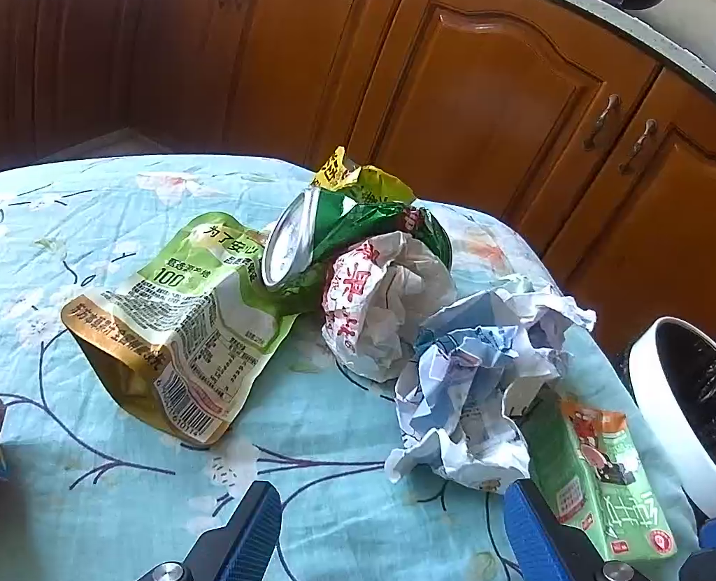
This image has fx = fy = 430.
Prompt: what depth is pixel (317,153) at
Round it.
Response: The z-distance from the camera to pixel (317,153) is 92 cm.

Prompt: What distance is there between pixel (103,400) and pixel (335,538)? Round it.
Response: The vector from pixel (103,400) to pixel (335,538) has a length of 12 cm.

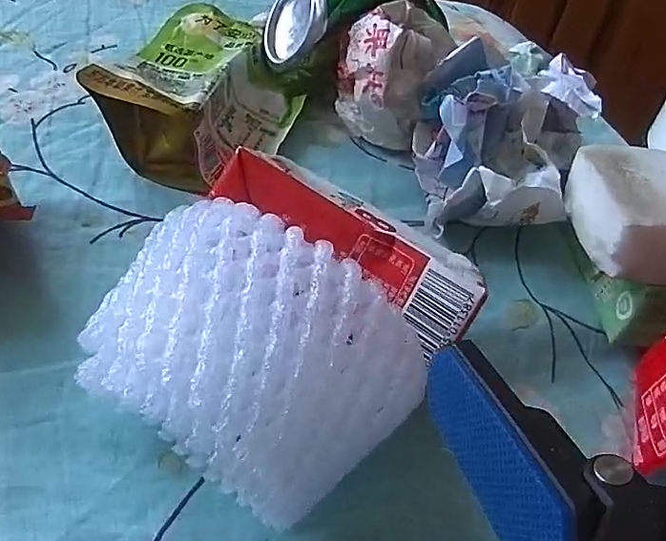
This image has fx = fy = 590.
Prompt: what depth is pixel (2,420) at
Round it.
Response: The z-distance from the camera to pixel (2,420) is 16 cm.

Prompt: What distance is there between pixel (260,414) and pixel (371,253)? Round it.
Response: The vector from pixel (260,414) to pixel (371,253) has a length of 6 cm.

